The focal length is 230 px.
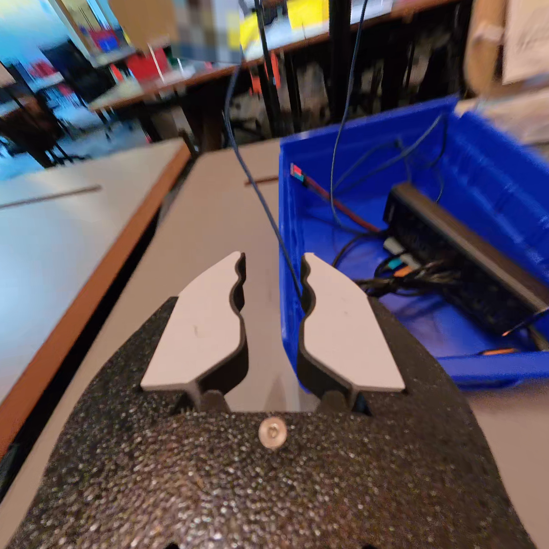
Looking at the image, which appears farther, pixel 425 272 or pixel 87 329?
pixel 87 329

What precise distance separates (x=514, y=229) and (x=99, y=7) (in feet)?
20.38

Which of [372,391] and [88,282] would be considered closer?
[372,391]

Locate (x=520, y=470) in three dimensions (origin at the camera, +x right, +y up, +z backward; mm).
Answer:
(167, -133, -157)

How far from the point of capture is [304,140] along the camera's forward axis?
30.6 centimetres

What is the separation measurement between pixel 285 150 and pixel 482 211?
9.33 inches

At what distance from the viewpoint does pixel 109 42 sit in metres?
3.98

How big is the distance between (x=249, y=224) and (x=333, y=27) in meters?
0.55

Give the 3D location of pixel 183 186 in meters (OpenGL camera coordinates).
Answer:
(-0.205, 0.198, -0.519)

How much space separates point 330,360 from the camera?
6.8 centimetres

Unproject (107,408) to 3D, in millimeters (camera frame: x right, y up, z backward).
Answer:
(-41, -33, -57)

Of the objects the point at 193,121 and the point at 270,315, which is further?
the point at 193,121

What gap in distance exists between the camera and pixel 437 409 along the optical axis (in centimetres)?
5.7

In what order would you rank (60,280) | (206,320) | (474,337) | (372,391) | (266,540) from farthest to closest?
(60,280), (474,337), (206,320), (372,391), (266,540)

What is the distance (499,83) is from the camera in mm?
263

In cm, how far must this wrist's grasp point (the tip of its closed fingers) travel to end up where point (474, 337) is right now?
20.6

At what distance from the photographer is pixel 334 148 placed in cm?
31.3

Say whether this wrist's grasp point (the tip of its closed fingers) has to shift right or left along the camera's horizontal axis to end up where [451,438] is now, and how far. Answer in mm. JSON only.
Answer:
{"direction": "right", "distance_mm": 40}

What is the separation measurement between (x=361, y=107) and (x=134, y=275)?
2.21m

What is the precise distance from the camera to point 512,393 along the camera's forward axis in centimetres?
18.2

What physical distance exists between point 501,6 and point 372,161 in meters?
0.18

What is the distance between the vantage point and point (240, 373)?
7.3cm

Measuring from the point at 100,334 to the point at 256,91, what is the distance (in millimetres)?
3583

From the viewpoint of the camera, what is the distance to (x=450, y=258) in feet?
0.70

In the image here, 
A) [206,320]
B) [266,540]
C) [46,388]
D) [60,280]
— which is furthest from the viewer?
[60,280]

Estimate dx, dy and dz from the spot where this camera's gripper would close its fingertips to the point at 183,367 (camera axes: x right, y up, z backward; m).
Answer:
(-0.026, -0.037, 0.077)

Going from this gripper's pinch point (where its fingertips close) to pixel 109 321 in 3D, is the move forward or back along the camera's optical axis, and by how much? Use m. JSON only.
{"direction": "forward", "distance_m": 0.182}
